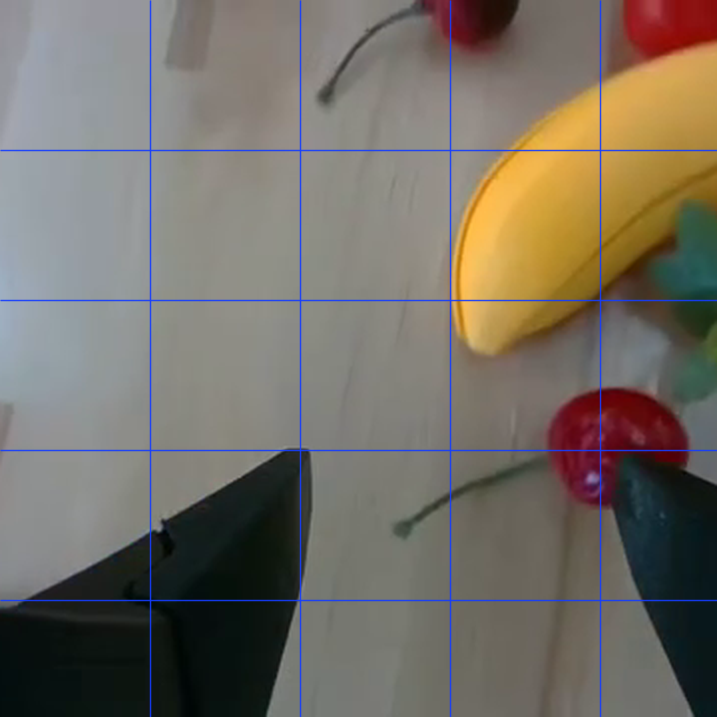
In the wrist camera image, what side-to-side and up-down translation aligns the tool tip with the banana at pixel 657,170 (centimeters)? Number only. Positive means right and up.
+4, +5
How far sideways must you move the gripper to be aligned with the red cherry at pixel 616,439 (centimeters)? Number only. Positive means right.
+3
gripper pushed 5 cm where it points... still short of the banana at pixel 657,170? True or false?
false
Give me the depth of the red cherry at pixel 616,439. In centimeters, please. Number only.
12
